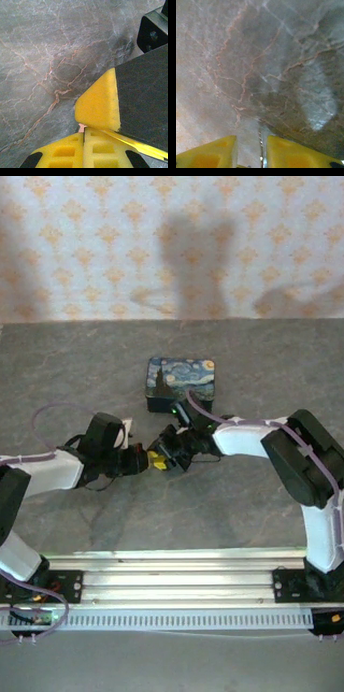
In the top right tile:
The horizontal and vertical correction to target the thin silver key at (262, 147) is 0.6 cm right and 2.1 cm down.
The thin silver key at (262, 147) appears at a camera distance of 11.6 cm.
